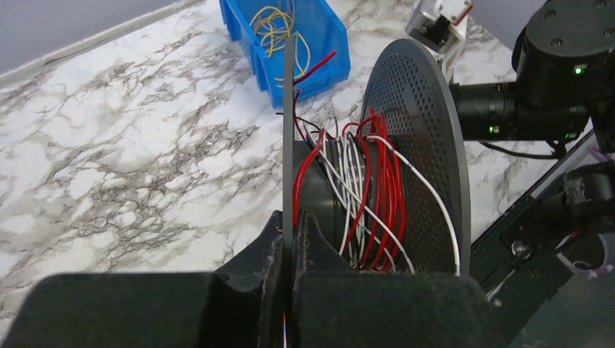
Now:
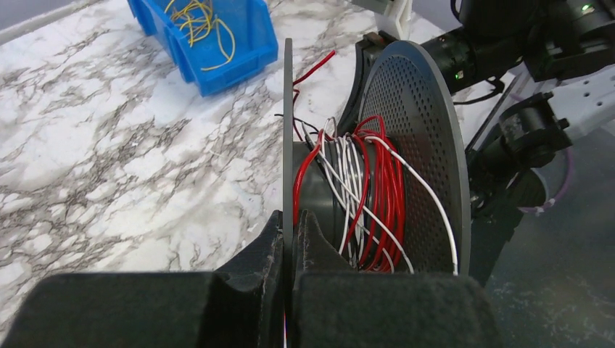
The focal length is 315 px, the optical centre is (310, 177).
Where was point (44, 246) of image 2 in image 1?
[130, 221]
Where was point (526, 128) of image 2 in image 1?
[589, 195]
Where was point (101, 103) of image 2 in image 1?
[186, 101]
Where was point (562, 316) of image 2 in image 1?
out of view
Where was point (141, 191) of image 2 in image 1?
[209, 188]
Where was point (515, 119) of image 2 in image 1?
[579, 182]
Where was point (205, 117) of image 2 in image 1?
[273, 127]
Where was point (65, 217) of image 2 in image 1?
[148, 200]
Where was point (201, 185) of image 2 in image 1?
[261, 191]
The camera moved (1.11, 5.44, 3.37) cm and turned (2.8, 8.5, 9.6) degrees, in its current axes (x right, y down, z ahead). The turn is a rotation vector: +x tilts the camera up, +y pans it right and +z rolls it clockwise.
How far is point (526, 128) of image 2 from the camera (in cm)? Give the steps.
Same point in image 1: (589, 195)
Lens distortion: small
Without the rotation = (589, 195) rotated by (-2.8, -8.5, -9.6) degrees = (515, 169)
Parallax in y = 169 − 128 = 41 px
Pixels from centre = 169 − 177 = -8 px
Depth = (focal length × move down − pixels from centre × move ahead) / parallax = (315 × 5.44 − (-8) × 3.37) / 41 = (1713.6 − (-26.96)) / 41 = 1740.56 / 41 = 42.5 cm
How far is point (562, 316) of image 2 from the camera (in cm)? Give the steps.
Same point in image 1: out of view, so can't triangulate
Depth by eye ≈ 45.1 cm
